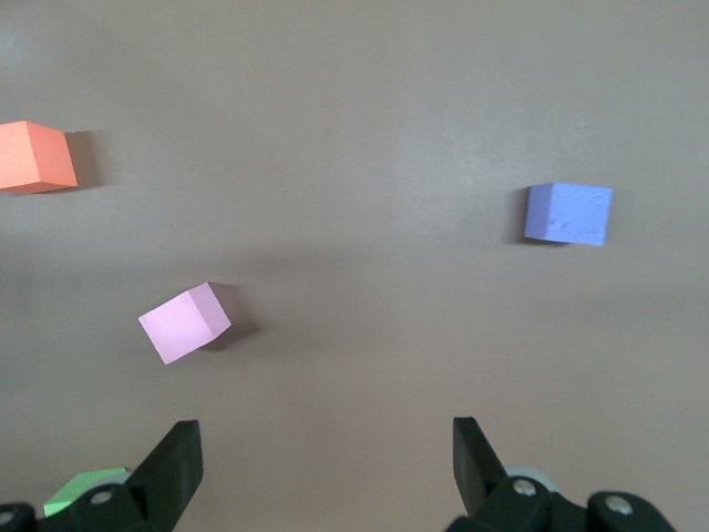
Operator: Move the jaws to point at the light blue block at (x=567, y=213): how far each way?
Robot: 22.6 centimetres to the right, 8.3 centimetres up.
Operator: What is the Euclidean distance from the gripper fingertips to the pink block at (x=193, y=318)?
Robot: 33.0 centimetres.
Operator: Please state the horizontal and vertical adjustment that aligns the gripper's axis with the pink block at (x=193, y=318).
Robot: 15.9 centimetres to the left, 2.7 centimetres down.
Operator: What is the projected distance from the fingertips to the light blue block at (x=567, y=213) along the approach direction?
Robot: 27.7 centimetres.
